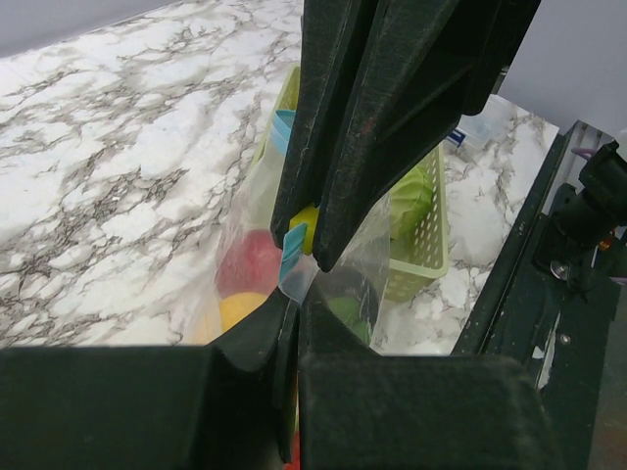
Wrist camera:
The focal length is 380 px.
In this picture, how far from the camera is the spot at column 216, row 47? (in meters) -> 0.649 meters.
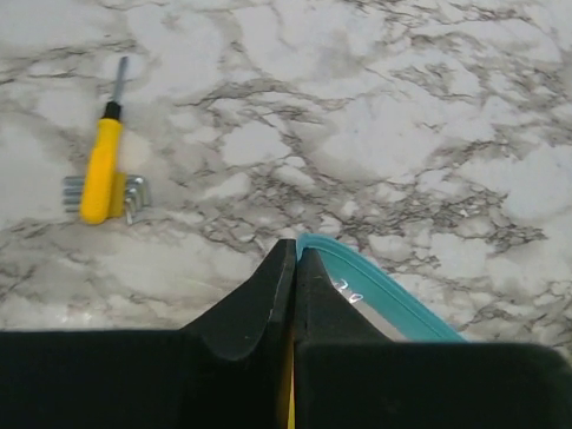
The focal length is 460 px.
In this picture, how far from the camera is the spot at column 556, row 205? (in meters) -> 0.442 meters.
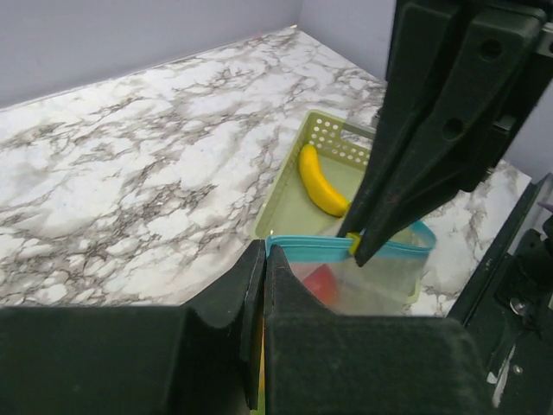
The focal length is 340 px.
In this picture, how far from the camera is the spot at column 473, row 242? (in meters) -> 0.572 meters.
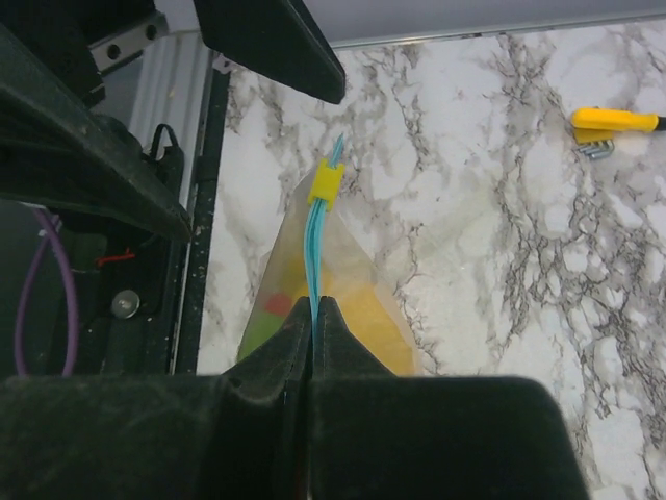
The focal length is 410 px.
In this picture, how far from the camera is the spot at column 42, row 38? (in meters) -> 0.136 meters.
